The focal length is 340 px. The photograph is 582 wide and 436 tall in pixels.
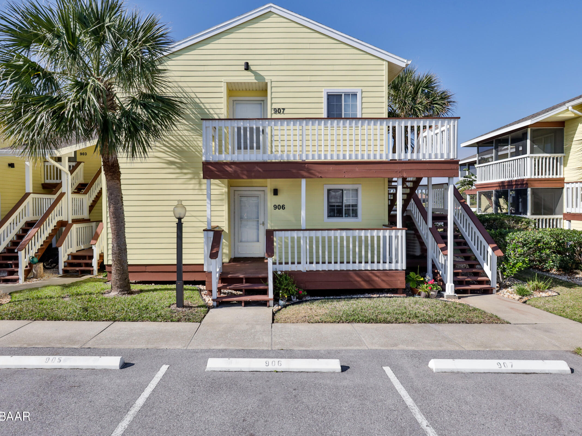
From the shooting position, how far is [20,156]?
8.78 meters

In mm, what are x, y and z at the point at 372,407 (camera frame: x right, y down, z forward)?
(904, 2131, 3825)

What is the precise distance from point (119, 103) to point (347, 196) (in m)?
6.41

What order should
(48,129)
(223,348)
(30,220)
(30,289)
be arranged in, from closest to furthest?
(223,348) → (48,129) → (30,289) → (30,220)

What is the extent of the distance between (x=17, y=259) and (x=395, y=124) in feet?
40.2

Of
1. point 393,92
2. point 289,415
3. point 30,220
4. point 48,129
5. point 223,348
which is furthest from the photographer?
point 393,92

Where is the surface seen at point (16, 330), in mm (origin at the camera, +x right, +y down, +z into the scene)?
(-4898, 2018, 5807)

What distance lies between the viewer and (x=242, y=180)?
10.2 meters

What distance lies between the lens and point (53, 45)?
21.8 ft

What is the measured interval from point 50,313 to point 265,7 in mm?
9351

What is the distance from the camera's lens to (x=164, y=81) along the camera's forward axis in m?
8.89

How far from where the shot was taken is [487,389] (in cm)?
424

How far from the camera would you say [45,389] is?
3.99 meters

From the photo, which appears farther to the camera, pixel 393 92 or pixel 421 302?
pixel 393 92

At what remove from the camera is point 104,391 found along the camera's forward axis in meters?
3.99

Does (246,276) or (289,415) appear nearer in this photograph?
(289,415)

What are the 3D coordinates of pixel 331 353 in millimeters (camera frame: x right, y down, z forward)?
(620, 2089, 5226)

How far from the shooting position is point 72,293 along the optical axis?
26.4ft

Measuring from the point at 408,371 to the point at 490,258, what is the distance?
5742 mm

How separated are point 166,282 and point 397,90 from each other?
12.2 m

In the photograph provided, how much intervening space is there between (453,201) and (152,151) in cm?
815

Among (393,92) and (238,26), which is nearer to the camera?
(238,26)

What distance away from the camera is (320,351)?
530 cm
